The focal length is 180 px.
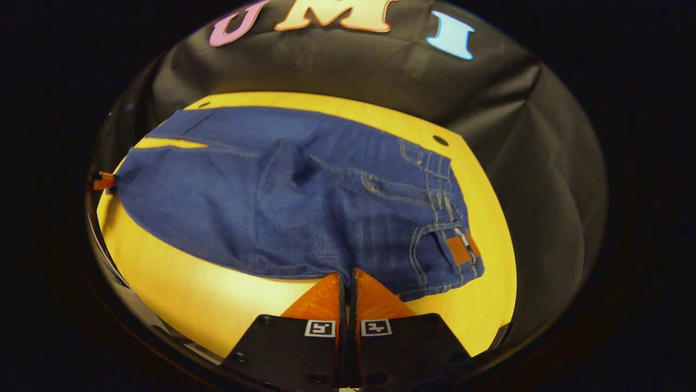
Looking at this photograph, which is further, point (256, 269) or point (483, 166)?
point (483, 166)

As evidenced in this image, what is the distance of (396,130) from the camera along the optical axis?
0.40 metres

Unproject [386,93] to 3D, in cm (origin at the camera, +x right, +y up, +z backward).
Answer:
(12.6, 40.4, -46.8)

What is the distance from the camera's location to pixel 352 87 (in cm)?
45.8

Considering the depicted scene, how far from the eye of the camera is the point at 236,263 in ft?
0.48

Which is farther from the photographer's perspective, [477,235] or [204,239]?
[477,235]

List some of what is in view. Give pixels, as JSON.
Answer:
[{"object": "waistband", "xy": [443, 218]}]

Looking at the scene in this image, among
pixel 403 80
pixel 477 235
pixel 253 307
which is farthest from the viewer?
pixel 403 80

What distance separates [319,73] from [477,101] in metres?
0.59

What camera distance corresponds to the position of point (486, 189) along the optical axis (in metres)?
0.33

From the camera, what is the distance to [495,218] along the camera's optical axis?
0.28 meters

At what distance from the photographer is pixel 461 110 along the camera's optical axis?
47.2cm

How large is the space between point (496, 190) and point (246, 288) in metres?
0.98

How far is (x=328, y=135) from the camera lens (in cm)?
30.1

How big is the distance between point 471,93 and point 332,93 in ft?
1.68

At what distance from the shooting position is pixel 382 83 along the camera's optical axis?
0.43 metres

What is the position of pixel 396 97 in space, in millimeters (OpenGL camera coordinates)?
(162, 395, -475)

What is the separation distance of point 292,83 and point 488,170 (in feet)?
3.12
